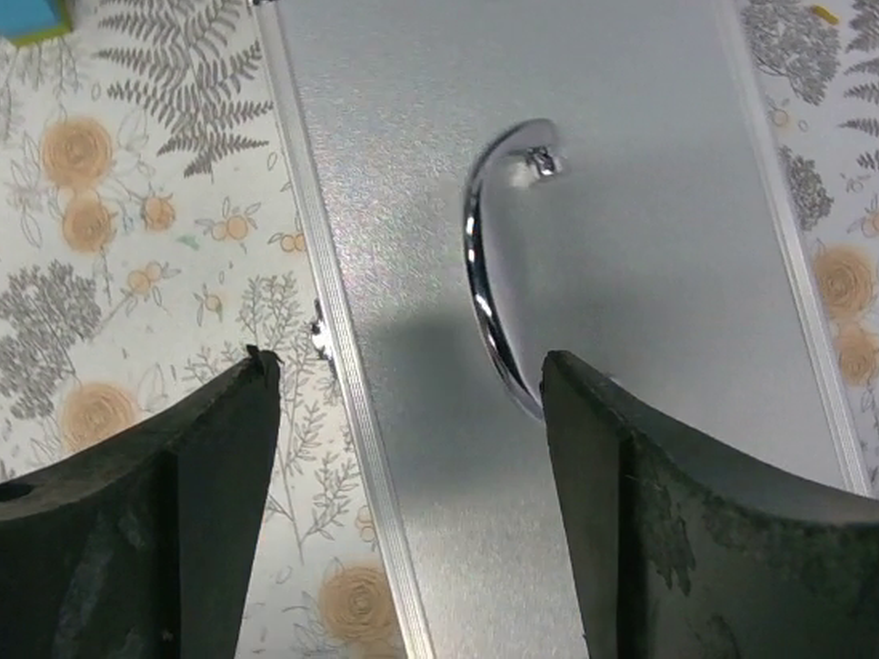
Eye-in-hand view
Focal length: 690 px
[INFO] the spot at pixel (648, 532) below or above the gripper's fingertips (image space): below
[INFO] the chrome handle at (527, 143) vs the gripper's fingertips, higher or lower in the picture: higher
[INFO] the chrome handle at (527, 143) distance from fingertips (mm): 93
